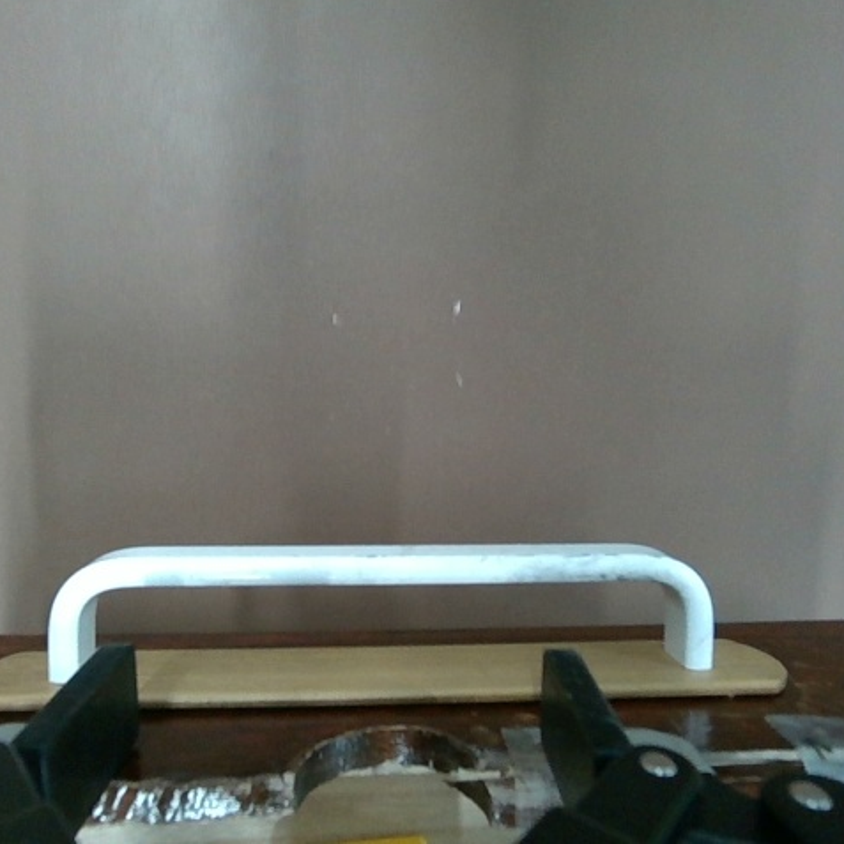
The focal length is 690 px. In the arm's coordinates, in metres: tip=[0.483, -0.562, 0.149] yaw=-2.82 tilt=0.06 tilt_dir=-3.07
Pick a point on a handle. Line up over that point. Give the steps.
Handle: pixel (381, 570)
Where the gripper would land: (341, 647)
Error right in the picture ~ 0.012 m
Error up in the picture ~ 0.019 m
Picture right, in the arm's axes = (cos(yaw), sin(yaw)) = (cos(-2.82), sin(-2.82)) = (-0.949, -0.316)
Picture up, in the arm's axes = (-sin(yaw), cos(yaw)) = (0.316, -0.949)
Move = error right * picture right + error up * picture up = 0.012 * (-0.949, -0.316) + 0.019 * (0.316, -0.949) = (-0.005, -0.022) m
Goal = tip + move = (0.483, -0.562) + (-0.005, -0.022) = (0.478, -0.584) m
Length of the move = sqrt((-0.005)**2 + (-0.022)**2) = 0.023 m
Already lined up (within 0.02 m)? 0.023 >= 0.02, so no
